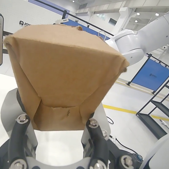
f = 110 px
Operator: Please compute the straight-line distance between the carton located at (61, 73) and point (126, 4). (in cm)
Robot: 606.7 cm
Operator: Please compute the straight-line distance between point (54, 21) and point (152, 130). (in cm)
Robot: 300.1 cm
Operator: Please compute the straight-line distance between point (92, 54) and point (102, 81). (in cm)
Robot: 2.3 cm
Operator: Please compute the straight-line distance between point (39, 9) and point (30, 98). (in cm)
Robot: 292.7 cm
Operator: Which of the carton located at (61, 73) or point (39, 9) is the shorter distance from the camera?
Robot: the carton located at (61, 73)
